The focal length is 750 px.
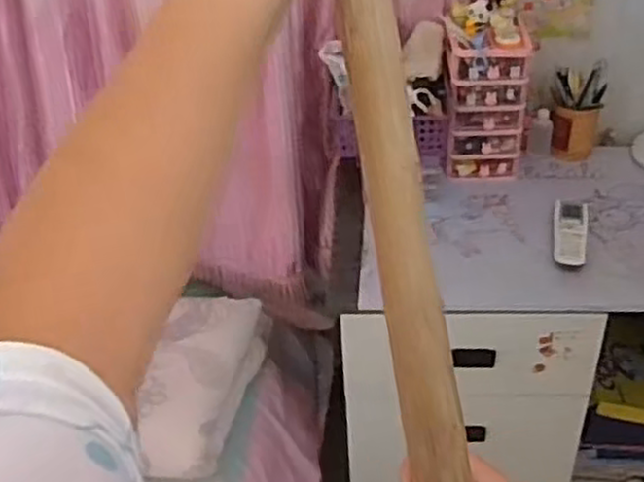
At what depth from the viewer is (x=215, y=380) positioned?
1389 millimetres

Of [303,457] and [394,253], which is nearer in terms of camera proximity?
[394,253]

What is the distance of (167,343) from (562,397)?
0.722m

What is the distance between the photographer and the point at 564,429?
122.7 cm

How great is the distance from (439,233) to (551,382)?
306 mm

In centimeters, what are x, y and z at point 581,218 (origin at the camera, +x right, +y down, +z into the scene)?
(43.1, -3.8, 120.8)

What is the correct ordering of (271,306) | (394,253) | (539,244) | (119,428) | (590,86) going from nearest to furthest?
(119,428) → (394,253) → (539,244) → (590,86) → (271,306)

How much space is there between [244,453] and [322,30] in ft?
2.527

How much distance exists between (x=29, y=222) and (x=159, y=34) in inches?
3.81

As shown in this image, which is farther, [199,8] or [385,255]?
[385,255]

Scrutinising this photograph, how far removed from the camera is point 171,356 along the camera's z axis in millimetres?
1416

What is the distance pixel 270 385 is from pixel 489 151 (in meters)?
0.630

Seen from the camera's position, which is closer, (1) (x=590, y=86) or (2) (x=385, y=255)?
(2) (x=385, y=255)

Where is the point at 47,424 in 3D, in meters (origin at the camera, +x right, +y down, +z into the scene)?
(-0.099, 0.066, 0.283)

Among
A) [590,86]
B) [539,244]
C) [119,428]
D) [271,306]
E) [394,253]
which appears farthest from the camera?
[271,306]

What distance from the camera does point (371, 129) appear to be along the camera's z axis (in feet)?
1.198

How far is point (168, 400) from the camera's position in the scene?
4.464 ft

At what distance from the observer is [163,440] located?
4.364ft

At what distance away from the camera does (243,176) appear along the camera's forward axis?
1457 millimetres

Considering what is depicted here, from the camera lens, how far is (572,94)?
1.358 m

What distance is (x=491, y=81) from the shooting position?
48.44 inches

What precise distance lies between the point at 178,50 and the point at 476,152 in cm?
105.1

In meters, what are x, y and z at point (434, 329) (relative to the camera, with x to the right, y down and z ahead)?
(0.056, 0.044, 0.369)
